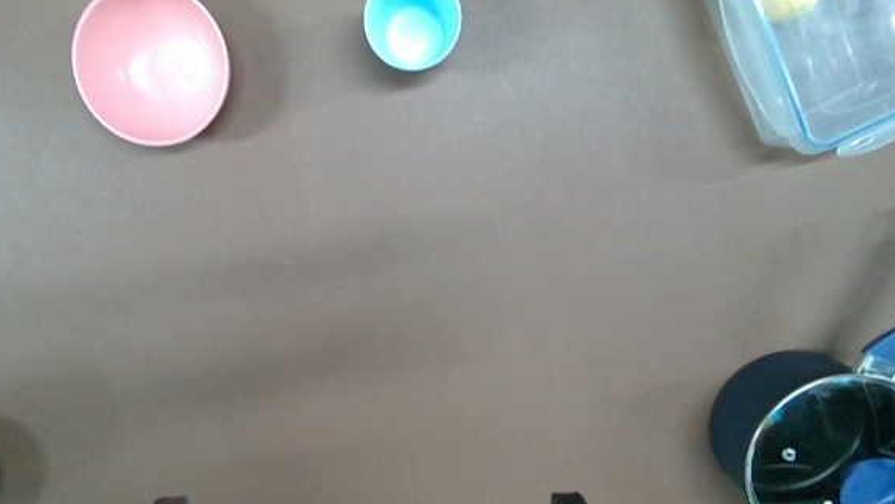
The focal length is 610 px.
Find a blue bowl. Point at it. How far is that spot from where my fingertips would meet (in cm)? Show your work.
Where the fingertips would meet: at (374, 501), depth ≈ 16.4 cm
Blue bowl: at (412, 7), depth ≈ 53.6 cm
Forward = object depth − fingertip depth = 53.6 − 16.4 = 37.2 cm
Right of the fingertips ≈ 0.9 cm
Down from the fingertips ≈ -29.9 cm
Distance = √(forward² + right² + down²) = √(37.2² + 0.9² + (-29.9)²) = 47.7 cm
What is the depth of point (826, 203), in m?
0.569
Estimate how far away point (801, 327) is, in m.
0.596
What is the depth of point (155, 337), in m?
0.622
